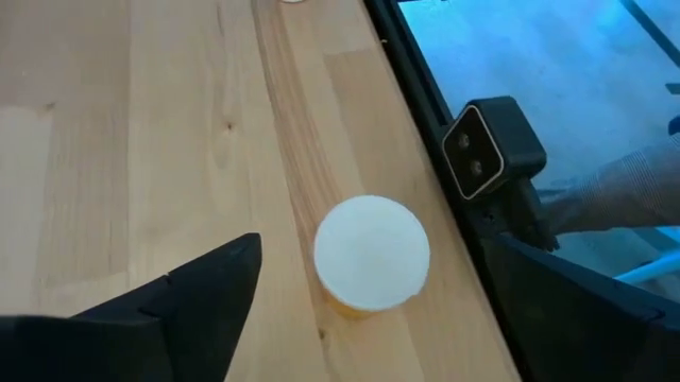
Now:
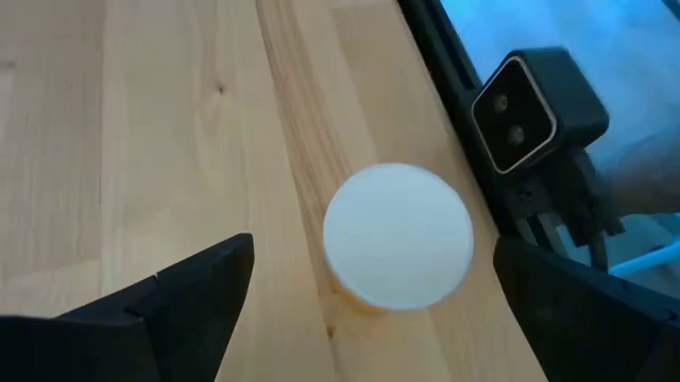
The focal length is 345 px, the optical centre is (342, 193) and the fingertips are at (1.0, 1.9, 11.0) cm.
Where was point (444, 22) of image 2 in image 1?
[422, 67]
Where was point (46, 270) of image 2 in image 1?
[81, 280]
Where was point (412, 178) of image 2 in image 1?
[383, 208]
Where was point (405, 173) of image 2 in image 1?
[378, 204]
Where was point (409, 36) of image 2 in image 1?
[392, 77]
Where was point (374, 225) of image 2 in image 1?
[354, 247]
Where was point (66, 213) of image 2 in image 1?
[99, 231]
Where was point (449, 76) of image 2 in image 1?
[426, 114]
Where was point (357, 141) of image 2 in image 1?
[346, 170]
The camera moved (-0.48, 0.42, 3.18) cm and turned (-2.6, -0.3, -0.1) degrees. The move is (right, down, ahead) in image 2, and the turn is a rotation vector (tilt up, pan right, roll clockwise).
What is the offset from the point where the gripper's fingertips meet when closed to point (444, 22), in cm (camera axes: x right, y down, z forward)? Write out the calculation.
Same point in image 1: (422, 67)
Lens distortion: small
With the camera's turn undone = (422, 67) rotated by (2.6, 0.3, 0.1) degrees = (426, 49)
Parallax in y = 49 - 22 = 27 px
Pixels from centre = 49 - 193 = -144 px
Depth = (focal length · move down - pixels from centre · move ahead) / parallax = (345 · 0.42 - (-144) · 3.18) / 27 = (144.9 - (-457.92)) / 27 = 602.82 / 27 = 22.3 cm
Right of the camera = (x - centre x) · depth / focal length = (444 - 342) · 22.3 / 345 = 6.6 cm
Down from the camera = (y - centre y) · depth / focal length = (22 - 193) · 22.3 / 345 = -11.1 cm
Offset = (right, down, depth) - fingertips = (6.6, -11.1, 22.3) - (1.0, 1.9, 11.0) = (5.6, -13.0, 11.3) cm
Between the fingers? no
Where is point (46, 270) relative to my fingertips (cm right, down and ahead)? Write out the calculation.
Same point in image 1: (81, 280)
Lens distortion: small
With the camera's turn undone = (81, 280) rotated by (2.6, 0.3, 0.1) degrees = (86, 263)
Parallax in x = 86 - 46 = 40 px
Pixels from centre = 86 - 342 = -256 px
Depth = (focal length · move right - pixels from centre · move ahead) / parallax = (345 · (-0.48) - (-256) · 3.18) / 40 = (-165.6 - (-814.08)) / 40 = 648.48 / 40 = 16.2 cm
Right of the camera ≈ -14.1 cm
Down from the camera ≈ 3.7 cm
Offset = (right, down, depth) - fingertips = (-14.1, 3.7, 16.2) - (1.0, 1.9, 11.0) = (-15.1, 1.8, 5.2) cm
Between the fingers? no
